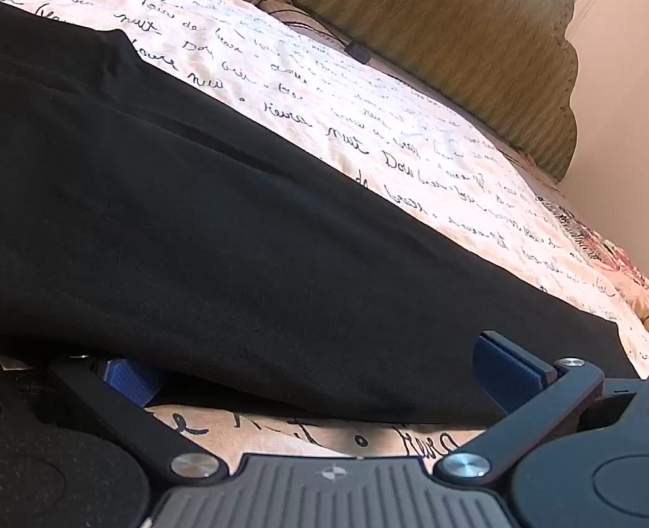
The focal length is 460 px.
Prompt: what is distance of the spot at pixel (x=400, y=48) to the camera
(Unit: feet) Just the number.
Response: 5.0

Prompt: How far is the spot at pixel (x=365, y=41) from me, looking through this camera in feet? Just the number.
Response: 4.9

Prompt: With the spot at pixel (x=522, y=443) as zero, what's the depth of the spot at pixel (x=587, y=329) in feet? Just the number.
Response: 1.1

